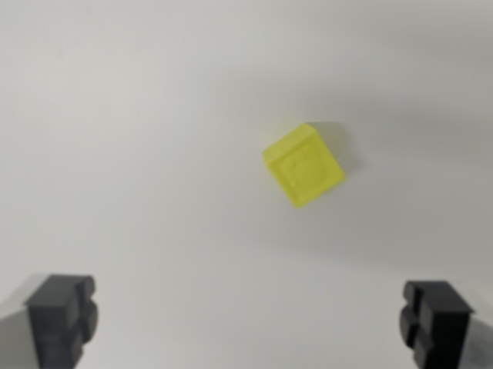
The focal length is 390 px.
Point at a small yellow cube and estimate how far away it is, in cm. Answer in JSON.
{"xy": [298, 161], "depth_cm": 35.0}
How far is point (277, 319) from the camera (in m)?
0.45
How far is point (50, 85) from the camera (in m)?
0.38
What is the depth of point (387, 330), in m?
0.45
